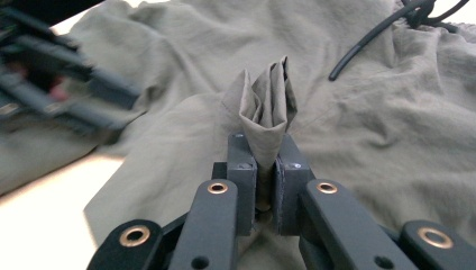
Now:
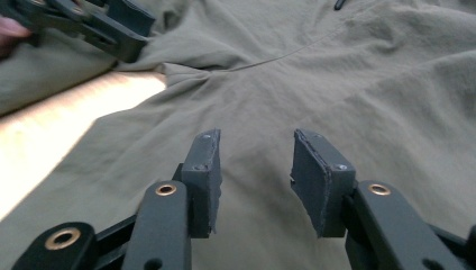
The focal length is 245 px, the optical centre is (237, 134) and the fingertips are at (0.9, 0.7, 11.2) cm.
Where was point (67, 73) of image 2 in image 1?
[49, 159]
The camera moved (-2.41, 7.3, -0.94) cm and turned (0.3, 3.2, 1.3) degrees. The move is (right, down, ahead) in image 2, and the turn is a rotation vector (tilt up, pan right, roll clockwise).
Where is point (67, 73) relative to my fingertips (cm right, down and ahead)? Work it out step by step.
In image 1: (49, 159)
Lens distortion: small
With the camera's turn undone = (49, 159) rotated by (-0.3, -3.2, -1.3) degrees = (27, 166)
Disparity in y = 166 - 73 = 93 px
Pixels from centre = 166 - 134 = 32 px
Depth = (focal length * move down - pixels from centre * move ahead) / disparity = (245 * 7.3 - 32 * (-0.94)) / 93 = (1788.5 - (-30.08)) / 93 = 1818.58 / 93 = 19.6 cm
Right of the camera = (x - centre x) * depth / focal length = (67 - 237) * 19.6 / 245 = -13.6 cm
Down from the camera = (y - centre y) * depth / focal length = (73 - 134) * 19.6 / 245 = -4.9 cm
Offset = (right, down, depth) - fingertips = (-13.6, -4.9, 19.6) - (0.9, 0.7, 11.2) = (-14.5, -5.6, 8.4) cm
Between the fingers? no
